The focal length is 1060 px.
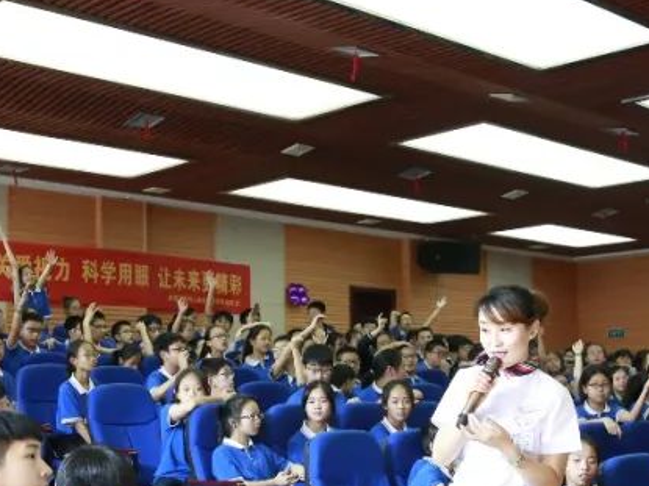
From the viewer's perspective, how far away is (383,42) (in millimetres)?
7400

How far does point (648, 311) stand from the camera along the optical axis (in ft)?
61.0

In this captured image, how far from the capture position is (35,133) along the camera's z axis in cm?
973

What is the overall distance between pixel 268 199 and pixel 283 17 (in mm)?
6566

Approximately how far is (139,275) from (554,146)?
16.9 ft

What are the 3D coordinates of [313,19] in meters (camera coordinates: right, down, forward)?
(-0.08, -1.40, 6.90)

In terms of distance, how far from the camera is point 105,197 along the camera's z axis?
1275cm

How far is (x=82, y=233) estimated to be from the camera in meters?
12.5

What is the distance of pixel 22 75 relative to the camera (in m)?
8.00

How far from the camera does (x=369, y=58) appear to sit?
25.5 feet

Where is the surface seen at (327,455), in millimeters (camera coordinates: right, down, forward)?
(14, 1035, 5096)

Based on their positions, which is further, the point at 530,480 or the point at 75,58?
the point at 75,58

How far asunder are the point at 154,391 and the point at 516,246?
11704mm

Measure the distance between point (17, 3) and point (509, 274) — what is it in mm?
12772

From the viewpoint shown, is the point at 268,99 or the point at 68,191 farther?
the point at 68,191

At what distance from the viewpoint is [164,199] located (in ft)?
43.5

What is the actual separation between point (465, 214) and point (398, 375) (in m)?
6.69

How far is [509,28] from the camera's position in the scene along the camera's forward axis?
7260 millimetres

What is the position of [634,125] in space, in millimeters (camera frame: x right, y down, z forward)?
(2779, -1035, 9837)

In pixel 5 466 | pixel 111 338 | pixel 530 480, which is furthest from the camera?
pixel 111 338

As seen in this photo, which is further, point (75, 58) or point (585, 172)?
point (585, 172)

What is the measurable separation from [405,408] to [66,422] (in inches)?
81.8

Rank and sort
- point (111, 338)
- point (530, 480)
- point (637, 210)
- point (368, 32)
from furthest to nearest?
point (637, 210), point (111, 338), point (368, 32), point (530, 480)
